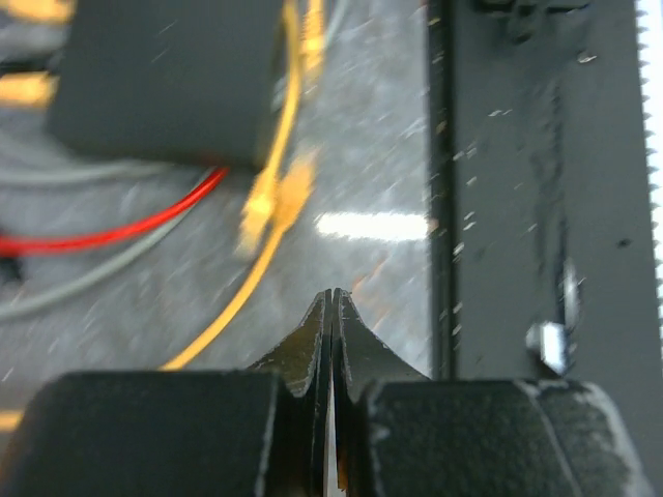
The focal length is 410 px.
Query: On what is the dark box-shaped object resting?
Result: On the grey surface.
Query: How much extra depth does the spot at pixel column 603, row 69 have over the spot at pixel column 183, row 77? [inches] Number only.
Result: 1.9
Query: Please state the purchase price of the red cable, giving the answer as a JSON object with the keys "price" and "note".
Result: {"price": null, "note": "The price cannot be determined from the photo."}
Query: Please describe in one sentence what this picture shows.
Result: The picture shows a dark gripper above a grey surface with several coloured cables, a dark box-shaped object and a dark panel along the right side.
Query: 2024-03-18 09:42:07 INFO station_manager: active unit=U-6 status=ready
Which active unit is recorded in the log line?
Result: The active unit recorded in the log line is U-6.
